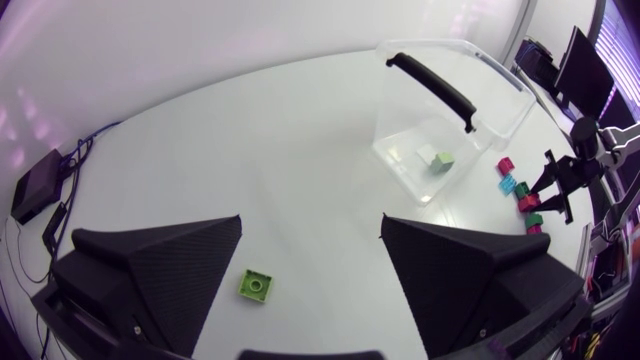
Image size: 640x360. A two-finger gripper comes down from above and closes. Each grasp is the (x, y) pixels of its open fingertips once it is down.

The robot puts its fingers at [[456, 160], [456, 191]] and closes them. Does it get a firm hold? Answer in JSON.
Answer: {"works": false, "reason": "misses"}

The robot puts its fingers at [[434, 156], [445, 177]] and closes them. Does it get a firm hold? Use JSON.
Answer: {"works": true}

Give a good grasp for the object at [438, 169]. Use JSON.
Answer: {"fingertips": [[429, 159], [447, 176]]}

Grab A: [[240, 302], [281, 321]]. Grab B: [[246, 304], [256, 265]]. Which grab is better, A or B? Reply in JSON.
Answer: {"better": "B", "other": "slips"}

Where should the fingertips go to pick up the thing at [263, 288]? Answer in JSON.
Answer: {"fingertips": [[235, 278], [280, 294]]}

